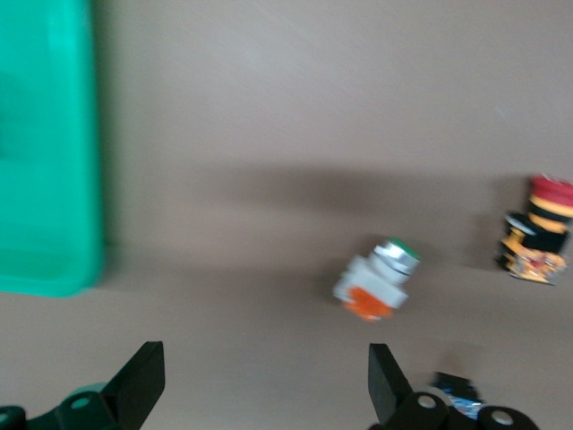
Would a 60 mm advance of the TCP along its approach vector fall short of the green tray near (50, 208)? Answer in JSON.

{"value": true}

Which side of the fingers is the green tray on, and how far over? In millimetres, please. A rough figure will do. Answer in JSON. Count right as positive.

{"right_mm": -185}

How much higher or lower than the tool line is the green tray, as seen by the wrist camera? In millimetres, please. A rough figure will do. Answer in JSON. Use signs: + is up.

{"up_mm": 60}

